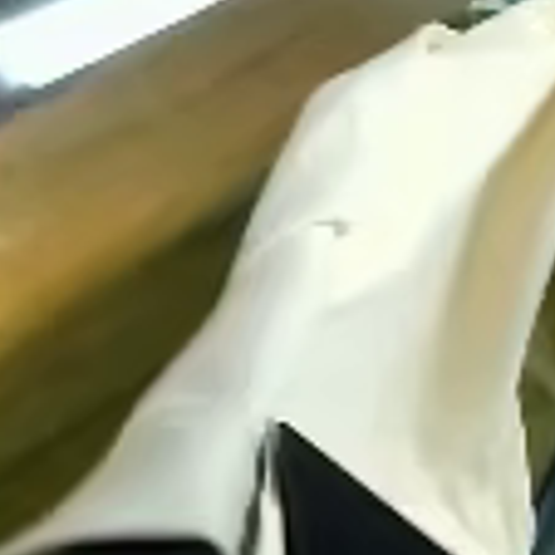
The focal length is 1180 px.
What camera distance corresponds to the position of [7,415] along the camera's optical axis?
49.3 centimetres

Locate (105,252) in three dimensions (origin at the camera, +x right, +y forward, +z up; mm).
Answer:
(-83, 566, 12)

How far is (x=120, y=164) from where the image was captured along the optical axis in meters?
0.592

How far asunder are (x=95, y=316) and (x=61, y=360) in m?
0.033

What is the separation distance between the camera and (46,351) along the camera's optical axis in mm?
520

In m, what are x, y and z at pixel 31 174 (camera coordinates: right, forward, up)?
(-0.114, 0.547, 0.048)

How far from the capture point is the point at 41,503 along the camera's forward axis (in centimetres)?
49.4

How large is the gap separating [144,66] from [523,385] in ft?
1.190

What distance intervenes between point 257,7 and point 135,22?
4.61 inches

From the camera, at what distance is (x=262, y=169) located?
0.686 metres

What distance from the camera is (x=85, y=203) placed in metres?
0.566

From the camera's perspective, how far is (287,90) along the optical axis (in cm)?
72.6

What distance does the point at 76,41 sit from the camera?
0.599m

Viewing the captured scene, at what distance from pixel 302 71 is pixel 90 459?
0.324 m

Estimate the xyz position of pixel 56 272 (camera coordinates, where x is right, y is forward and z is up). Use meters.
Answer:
(-0.101, 0.539, 0.002)

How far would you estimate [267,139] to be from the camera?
2.284 ft
